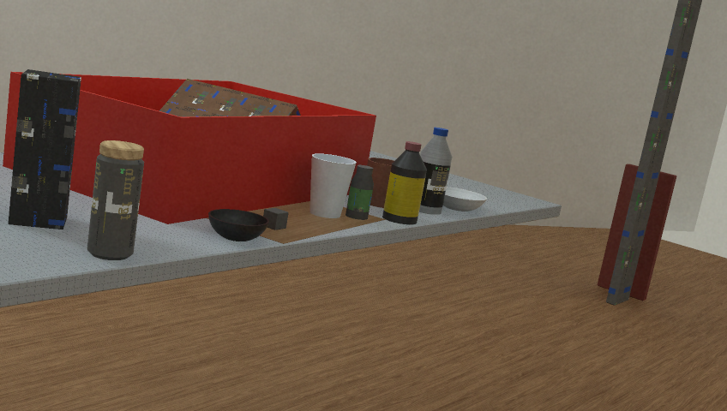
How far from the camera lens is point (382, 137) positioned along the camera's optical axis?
4711 mm

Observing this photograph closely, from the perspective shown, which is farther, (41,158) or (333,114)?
(333,114)

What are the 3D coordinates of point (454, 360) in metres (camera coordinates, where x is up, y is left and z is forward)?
(-0.526, -0.310, 2.947)

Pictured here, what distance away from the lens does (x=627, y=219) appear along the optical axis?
3.88 metres

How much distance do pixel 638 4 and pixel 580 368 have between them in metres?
3.06

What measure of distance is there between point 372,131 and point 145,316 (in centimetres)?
136.1

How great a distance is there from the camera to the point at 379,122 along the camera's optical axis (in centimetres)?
467.6

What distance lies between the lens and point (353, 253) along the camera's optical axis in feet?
13.35

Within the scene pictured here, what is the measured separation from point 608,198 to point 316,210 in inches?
174.30

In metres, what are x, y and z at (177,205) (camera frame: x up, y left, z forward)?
(-0.001, 0.293, 1.369)

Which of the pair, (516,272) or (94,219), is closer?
(94,219)

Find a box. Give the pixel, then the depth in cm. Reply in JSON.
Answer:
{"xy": [44, 149], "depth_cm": 120.3}

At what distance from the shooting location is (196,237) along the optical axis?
1.31 metres

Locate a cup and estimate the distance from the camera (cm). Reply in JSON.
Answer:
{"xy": [329, 184], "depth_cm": 156.3}

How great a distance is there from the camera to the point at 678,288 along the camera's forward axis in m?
4.47

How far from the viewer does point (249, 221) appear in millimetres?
1384

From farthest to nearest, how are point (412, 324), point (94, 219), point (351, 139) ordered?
1. point (412, 324)
2. point (351, 139)
3. point (94, 219)

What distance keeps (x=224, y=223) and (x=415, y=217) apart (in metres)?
0.47
